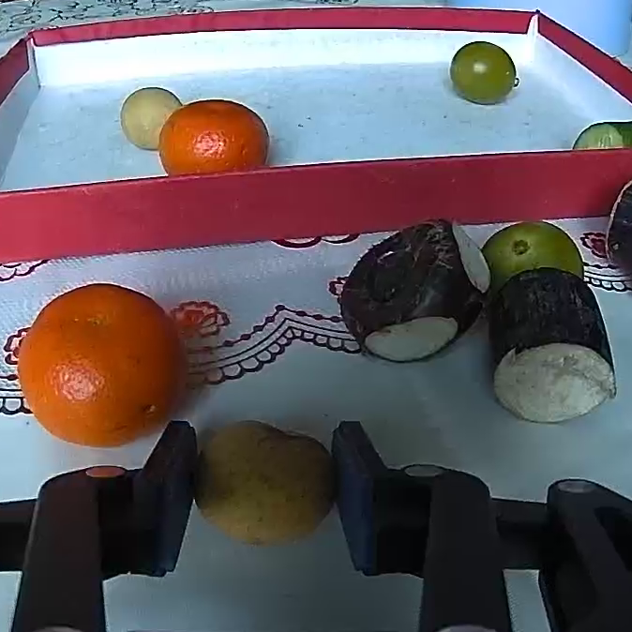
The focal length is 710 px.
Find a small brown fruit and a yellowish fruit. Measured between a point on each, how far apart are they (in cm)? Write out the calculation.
Small brown fruit: pixel (266, 482), depth ≈ 13.5 cm
Yellowish fruit: pixel (146, 113), depth ≈ 30.5 cm
Offset across the image ≈ 12.3 cm
Depth offset = 30.5 - 13.5 = 17.0 cm
Distance = √(offset across the image² + depth offset²) = √(12.3² + 17.0²) = 21.0 cm
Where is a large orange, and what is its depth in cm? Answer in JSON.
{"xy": [102, 365], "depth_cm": 16.2}
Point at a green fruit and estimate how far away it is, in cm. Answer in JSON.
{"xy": [534, 252], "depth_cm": 19.7}
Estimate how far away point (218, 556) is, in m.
0.150
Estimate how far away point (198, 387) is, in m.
0.198
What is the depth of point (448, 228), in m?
0.199
